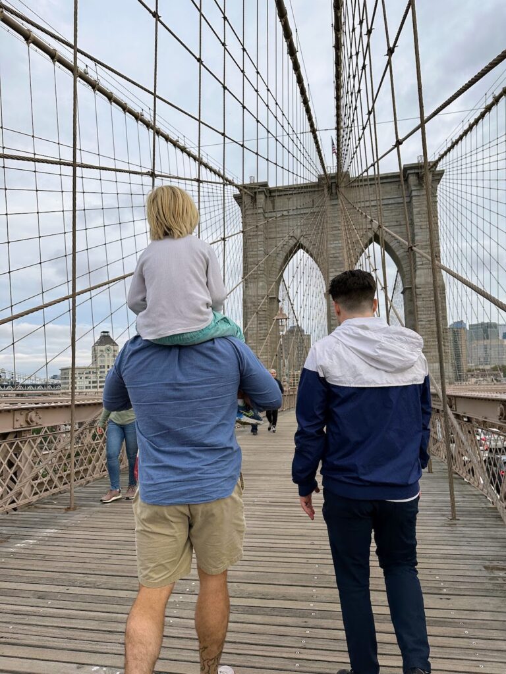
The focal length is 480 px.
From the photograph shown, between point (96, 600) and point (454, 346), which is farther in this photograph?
point (454, 346)

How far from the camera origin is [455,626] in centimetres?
149

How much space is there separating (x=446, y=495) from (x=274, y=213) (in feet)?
54.6

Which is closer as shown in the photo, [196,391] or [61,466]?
[196,391]

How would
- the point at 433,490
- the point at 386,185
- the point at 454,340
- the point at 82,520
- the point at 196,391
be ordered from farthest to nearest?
1. the point at 386,185
2. the point at 454,340
3. the point at 433,490
4. the point at 82,520
5. the point at 196,391

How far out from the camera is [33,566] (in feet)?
6.81

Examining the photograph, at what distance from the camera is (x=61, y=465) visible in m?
3.62

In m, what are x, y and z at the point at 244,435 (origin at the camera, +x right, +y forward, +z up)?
(-0.14, 7.45, -1.52)

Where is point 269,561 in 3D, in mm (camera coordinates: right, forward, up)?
(75, 2145, -996)

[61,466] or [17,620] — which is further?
[61,466]

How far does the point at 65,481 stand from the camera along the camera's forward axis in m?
3.73

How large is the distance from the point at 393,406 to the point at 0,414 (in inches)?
112

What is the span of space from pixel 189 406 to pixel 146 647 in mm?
460

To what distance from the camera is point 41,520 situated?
112 inches

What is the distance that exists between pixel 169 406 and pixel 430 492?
9.95ft

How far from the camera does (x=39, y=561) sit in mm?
2135

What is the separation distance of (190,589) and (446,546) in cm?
124

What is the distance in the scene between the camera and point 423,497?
327 cm

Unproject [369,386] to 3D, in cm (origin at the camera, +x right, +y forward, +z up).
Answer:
(27, 111, -11)

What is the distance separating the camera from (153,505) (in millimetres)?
976

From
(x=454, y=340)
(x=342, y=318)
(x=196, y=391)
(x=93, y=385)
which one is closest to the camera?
(x=196, y=391)

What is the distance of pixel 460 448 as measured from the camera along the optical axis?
13.4 ft

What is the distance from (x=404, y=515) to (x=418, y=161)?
18.6 m
